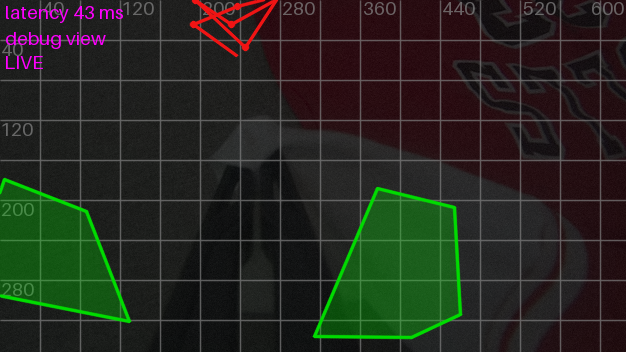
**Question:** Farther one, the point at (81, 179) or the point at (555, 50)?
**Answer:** The point at (555, 50).

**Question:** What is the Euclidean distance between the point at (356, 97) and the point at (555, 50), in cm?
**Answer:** Approx. 12.5 centimetres.

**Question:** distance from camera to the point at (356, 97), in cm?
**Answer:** Approx. 19.0 centimetres.

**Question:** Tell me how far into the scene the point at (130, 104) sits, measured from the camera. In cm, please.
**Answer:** Approx. 18.8 centimetres.

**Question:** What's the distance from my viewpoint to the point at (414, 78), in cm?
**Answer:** Approx. 19.7 centimetres.

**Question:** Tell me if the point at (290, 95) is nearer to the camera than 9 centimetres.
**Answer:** Nope.

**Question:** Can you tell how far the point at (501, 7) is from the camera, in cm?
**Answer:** Approx. 22.8 centimetres.

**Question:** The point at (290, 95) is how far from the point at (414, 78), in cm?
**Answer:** Approx. 7.0 centimetres.

